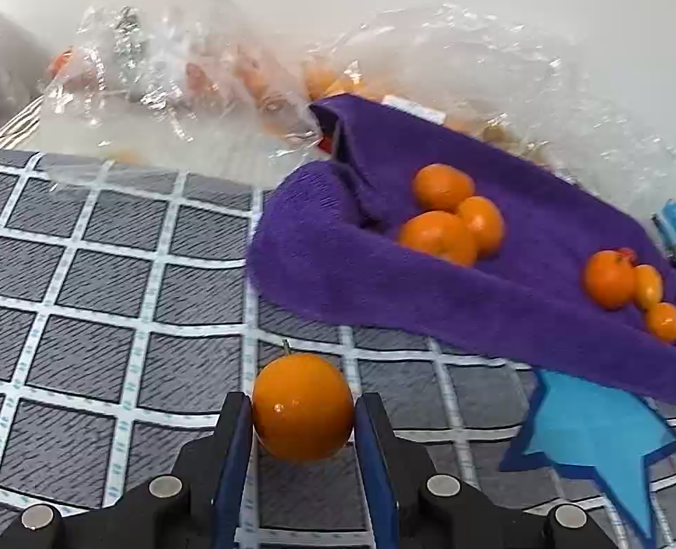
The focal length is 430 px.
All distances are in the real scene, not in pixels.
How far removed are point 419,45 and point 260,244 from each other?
1.011 ft

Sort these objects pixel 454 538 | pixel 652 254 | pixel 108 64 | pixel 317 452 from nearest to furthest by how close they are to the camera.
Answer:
pixel 454 538
pixel 317 452
pixel 108 64
pixel 652 254

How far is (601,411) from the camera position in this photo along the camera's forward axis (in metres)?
0.197

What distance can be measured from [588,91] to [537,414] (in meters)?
0.426

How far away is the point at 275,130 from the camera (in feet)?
0.867

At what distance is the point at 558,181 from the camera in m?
0.354

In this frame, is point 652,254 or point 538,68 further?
point 538,68

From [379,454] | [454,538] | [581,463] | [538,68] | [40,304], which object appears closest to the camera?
[454,538]

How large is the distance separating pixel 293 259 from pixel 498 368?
110mm

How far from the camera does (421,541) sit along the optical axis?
2.58 inches

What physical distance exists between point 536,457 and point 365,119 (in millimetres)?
268

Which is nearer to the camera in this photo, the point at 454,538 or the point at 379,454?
the point at 454,538

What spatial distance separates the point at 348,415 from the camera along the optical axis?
11.0 cm

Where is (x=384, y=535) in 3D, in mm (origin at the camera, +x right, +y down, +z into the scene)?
(10, 50, 72)

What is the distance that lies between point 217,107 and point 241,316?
0.159 meters

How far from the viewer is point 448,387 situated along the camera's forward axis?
0.583ft

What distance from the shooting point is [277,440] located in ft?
0.348

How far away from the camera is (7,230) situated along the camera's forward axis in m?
0.157

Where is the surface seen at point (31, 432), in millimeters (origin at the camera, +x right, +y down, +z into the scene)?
(-98, 50, 105)

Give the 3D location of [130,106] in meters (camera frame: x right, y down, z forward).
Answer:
(-0.126, -0.106, 0.229)

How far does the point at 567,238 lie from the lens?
0.336 metres

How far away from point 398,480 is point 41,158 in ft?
0.752

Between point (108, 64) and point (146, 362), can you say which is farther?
point (108, 64)
